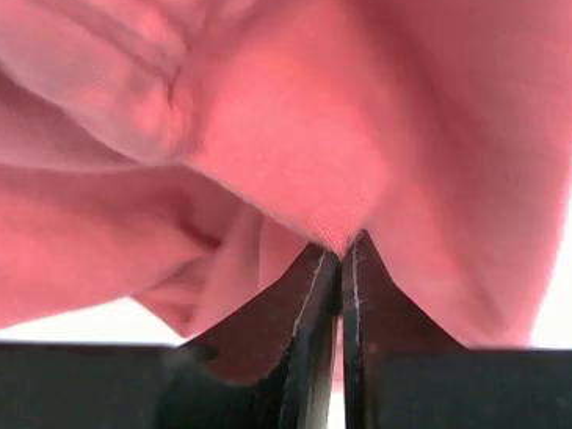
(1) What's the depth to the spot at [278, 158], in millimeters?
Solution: Around 159 mm.
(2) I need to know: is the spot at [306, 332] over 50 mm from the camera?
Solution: Yes.
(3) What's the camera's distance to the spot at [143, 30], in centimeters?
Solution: Around 15.1 cm.
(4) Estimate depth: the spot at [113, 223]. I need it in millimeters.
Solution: Around 225 mm.
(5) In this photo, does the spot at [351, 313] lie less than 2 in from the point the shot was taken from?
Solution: No.
